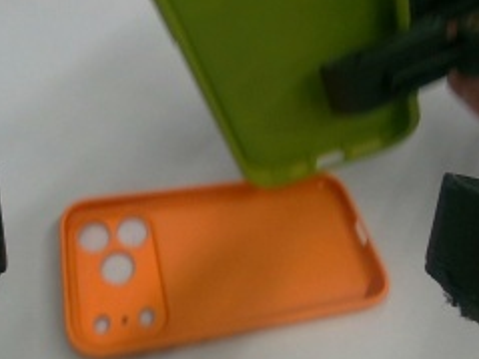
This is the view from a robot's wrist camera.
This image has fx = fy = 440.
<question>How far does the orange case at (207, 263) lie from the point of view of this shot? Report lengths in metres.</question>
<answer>0.214 m</answer>
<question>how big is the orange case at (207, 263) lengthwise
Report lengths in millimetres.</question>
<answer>153 mm</answer>
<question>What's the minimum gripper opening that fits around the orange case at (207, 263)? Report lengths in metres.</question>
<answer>0.074 m</answer>
